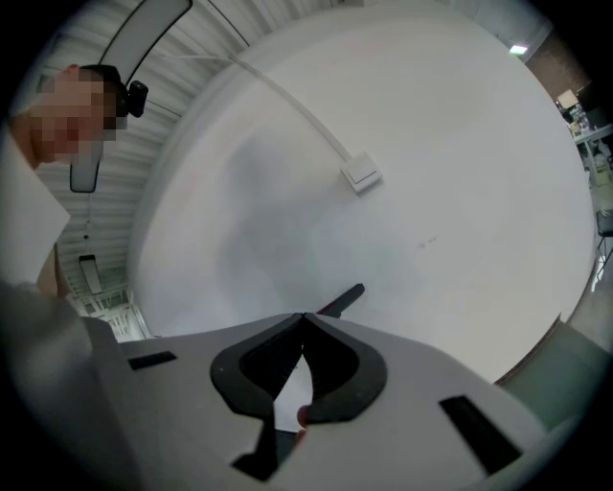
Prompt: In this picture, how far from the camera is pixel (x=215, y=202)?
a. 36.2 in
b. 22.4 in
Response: b. 22.4 in

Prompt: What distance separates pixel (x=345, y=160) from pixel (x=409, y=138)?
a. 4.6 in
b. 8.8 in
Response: b. 8.8 in

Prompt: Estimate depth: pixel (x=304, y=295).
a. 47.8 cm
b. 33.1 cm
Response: a. 47.8 cm

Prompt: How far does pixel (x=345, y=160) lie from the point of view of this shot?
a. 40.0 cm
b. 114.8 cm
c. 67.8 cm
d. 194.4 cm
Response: a. 40.0 cm

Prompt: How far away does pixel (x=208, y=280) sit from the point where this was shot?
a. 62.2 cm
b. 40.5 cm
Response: a. 62.2 cm

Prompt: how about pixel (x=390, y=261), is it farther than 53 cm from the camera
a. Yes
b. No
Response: b. No

